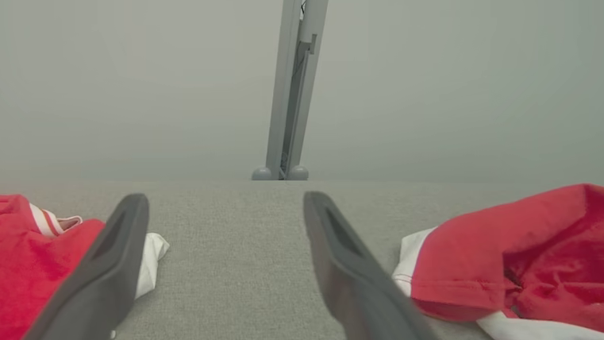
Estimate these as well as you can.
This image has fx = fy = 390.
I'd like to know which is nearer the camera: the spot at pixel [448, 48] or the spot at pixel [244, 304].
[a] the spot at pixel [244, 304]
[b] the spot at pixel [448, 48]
a
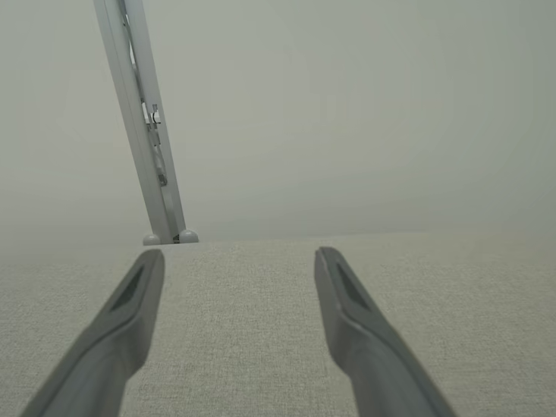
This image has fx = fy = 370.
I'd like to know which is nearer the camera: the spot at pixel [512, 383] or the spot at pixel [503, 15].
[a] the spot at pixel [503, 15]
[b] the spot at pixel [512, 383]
b
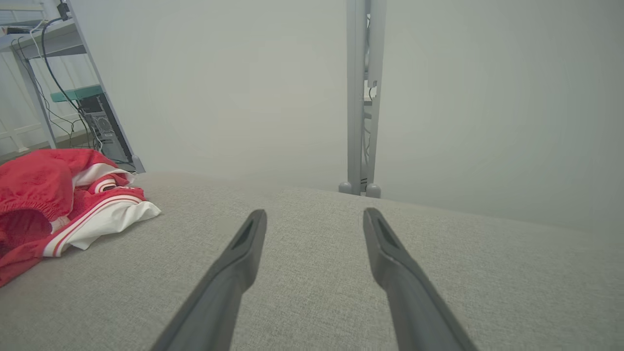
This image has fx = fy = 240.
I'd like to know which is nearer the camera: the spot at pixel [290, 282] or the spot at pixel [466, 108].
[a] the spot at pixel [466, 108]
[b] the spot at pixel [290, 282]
b
